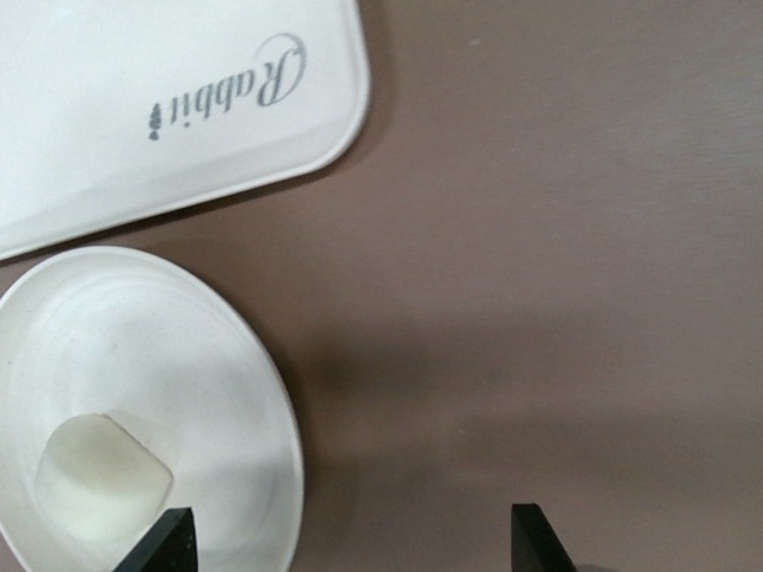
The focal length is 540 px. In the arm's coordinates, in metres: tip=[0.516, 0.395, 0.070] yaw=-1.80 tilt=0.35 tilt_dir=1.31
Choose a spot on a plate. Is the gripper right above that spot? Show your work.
Plate: pixel (107, 331)
Spot straight below the gripper: (419, 442)
Error right in the image: about -0.163 m
Error up in the image: about 0.045 m
Image right, in the arm's axes = (cos(yaw), sin(yaw)) = (cos(-1.80), sin(-1.80)) = (-0.227, -0.974)
Image up, in the arm's axes = (-sin(yaw), cos(yaw)) = (0.974, -0.227)
Move = error right * image right + error up * image up = -0.163 * (-0.227, -0.974) + 0.045 * (0.974, -0.227) = (0.081, 0.149) m
New position = tip + move = (0.516, 0.395) + (0.081, 0.149) = (0.597, 0.544) m
Distance to move = sqrt(0.081^2 + 0.149^2) = 0.170 m
Lined up (within 0.02 m)? 0.170 >= 0.02, so no
